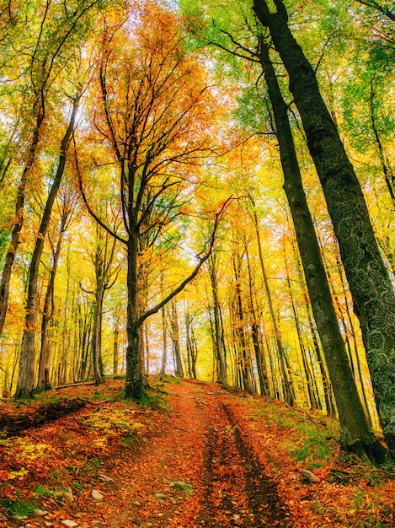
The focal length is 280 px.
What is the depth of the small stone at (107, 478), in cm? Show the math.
Endpoints: (98, 474), (114, 481)
Real size ≈ 30.0 cm
Size in the image = √((114 − 98)² + (481 − 474)²) = 17 px
Distance from the camera = focal length × real size ÷ size in the image = 280 × 30.0 ÷ 17 = 494.1 cm
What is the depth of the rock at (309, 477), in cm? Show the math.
Endpoints: (299, 472), (319, 481)
Real size ≈ 35.6 cm
Size in the image = √((319 − 299)² + (481 − 472)²) = 22 px
Distance from the camera = focal length × real size ÷ size in the image = 280 × 35.6 ÷ 22 = 453.1 cm
